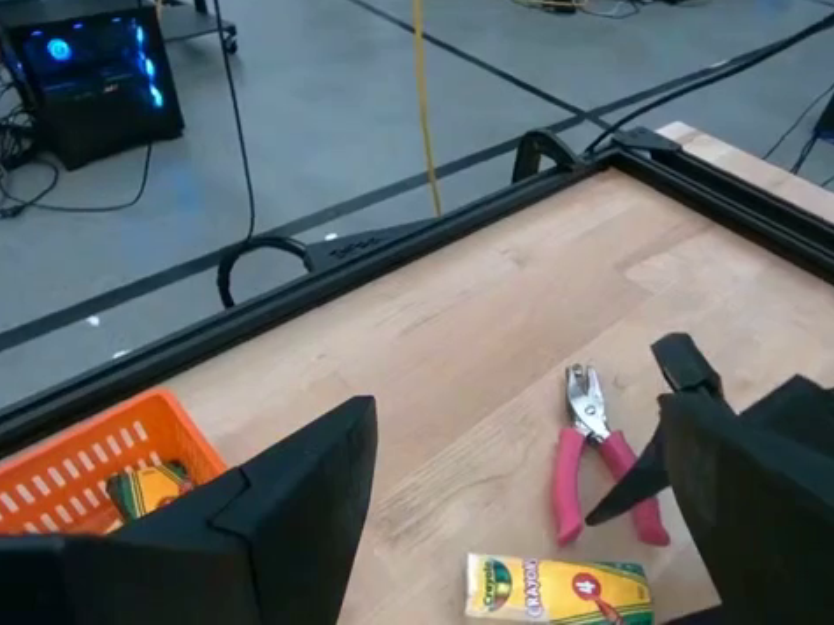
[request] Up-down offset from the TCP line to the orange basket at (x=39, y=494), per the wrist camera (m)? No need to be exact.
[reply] down 0.13 m
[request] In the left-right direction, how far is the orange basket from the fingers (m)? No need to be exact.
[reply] left 0.22 m
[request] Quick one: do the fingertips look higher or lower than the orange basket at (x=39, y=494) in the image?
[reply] higher
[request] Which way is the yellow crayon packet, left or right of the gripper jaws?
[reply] right
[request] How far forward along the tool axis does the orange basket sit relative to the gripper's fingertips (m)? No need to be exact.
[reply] about 0.14 m
